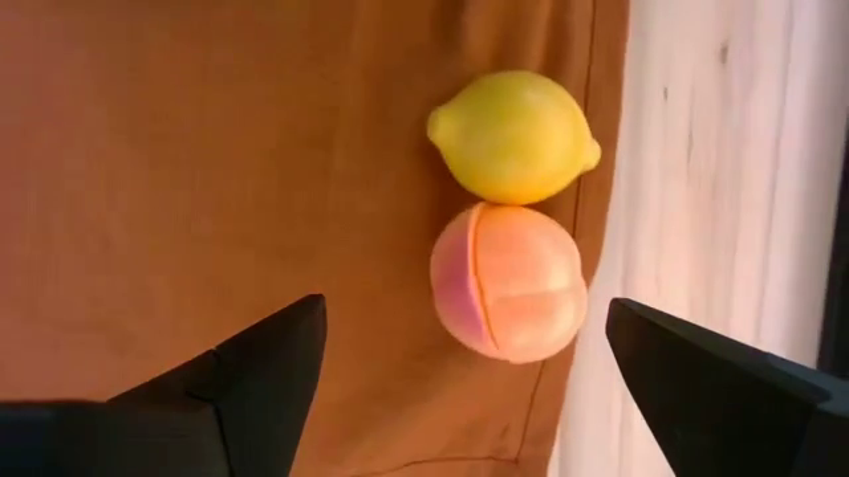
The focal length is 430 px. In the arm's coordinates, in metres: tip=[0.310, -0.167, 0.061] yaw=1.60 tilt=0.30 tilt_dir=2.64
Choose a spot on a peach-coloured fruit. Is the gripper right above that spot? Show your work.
Peach-coloured fruit: pixel (508, 298)
Going straight down, the gripper lands at: (435, 287)
Offset right in the image ≈ 0.020 m
Offset up in the image ≈ -0.002 m
Image right, in the arm's axes = (cos(yaw), sin(yaw)) = (cos(1.60), sin(1.60)) = (-0.029, 1.000)
Image up, in the arm's axes = (-sin(yaw), cos(yaw)) = (-1.000, -0.029)
Move = offset right · image right + offset up · image up = 0.020 · (-0.029, 1.000) + (-0.002) · (-1.000, -0.029) = (0.001, 0.020) m
Target = tip + move = (0.310, -0.167) + (0.001, 0.020) = (0.311, -0.147) m
Distance to move = √(0.001² + 0.020²) = 0.02002 m
Lined up (within 0.02 m)? 0.02002 ≥ 0.02, so no
